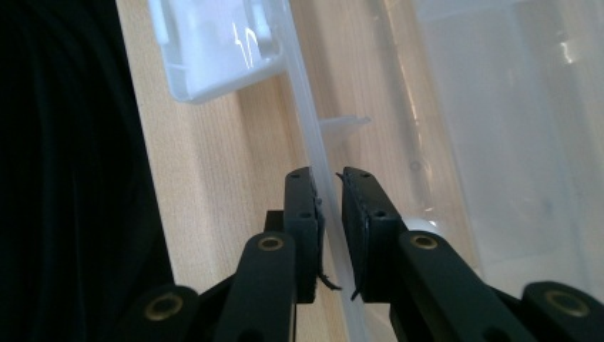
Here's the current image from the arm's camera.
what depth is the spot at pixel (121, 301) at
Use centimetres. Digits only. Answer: 21.9
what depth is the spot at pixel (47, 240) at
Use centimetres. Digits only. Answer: 18.0
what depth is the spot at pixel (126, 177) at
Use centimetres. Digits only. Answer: 22.1
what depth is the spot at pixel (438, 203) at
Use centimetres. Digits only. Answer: 19.3
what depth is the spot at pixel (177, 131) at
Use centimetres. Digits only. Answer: 18.5
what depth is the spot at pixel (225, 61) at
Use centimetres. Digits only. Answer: 11.2
